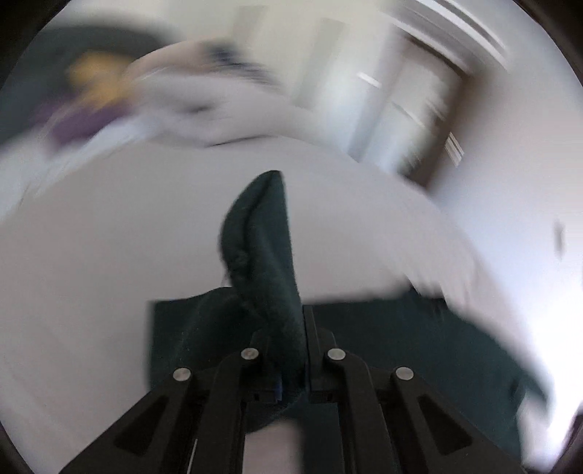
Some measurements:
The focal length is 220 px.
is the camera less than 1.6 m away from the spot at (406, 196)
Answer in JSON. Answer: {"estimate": true}
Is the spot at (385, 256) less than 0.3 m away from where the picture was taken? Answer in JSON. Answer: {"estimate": false}
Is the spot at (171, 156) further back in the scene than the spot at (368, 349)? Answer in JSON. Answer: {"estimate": true}
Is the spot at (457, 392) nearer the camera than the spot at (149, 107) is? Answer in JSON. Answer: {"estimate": true}
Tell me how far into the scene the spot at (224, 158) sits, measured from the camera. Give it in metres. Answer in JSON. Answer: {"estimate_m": 0.647}
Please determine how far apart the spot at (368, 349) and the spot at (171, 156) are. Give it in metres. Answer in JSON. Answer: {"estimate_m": 0.694}
